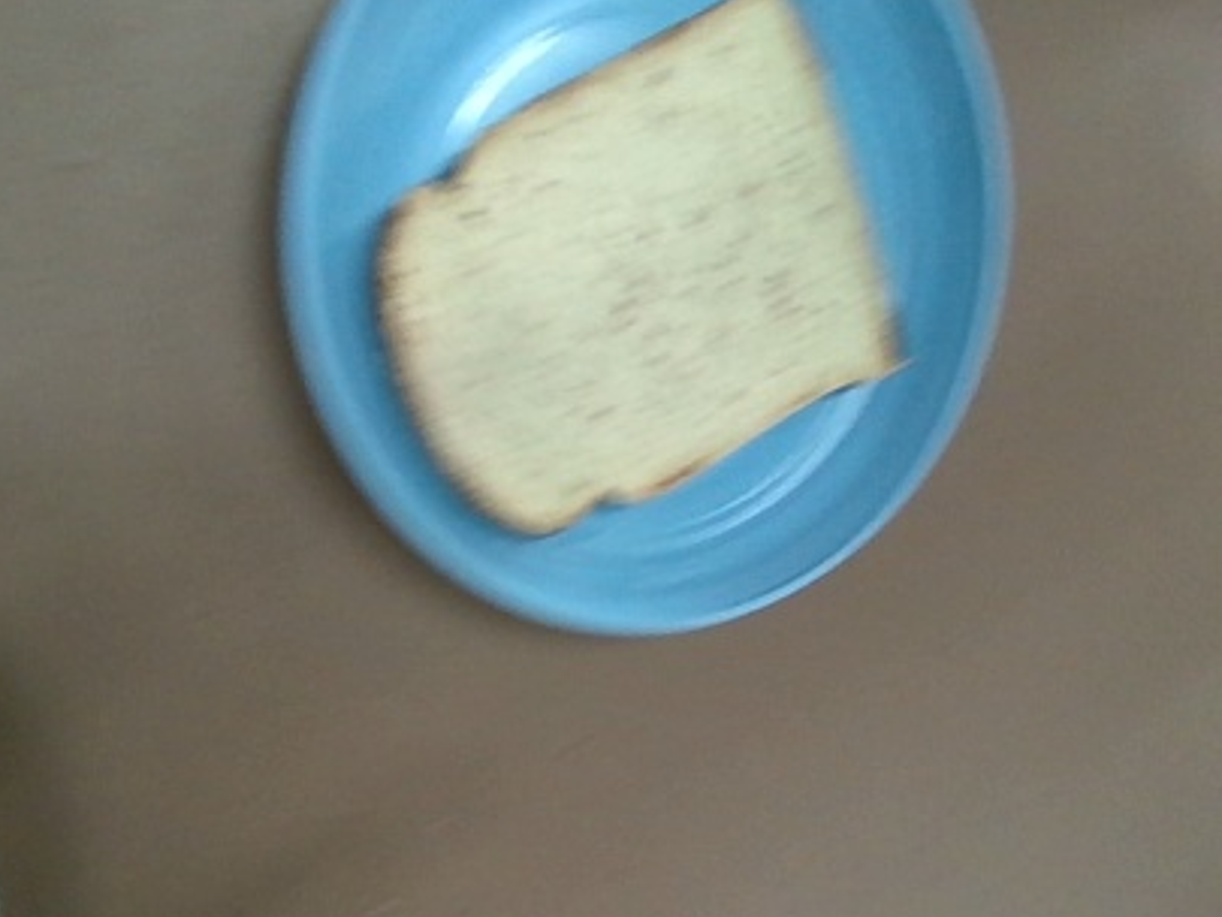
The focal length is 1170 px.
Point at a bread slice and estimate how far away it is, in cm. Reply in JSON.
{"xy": [641, 272], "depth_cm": 29.5}
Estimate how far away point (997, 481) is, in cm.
37.5
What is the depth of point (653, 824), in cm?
35.7
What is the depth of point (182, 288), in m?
0.274
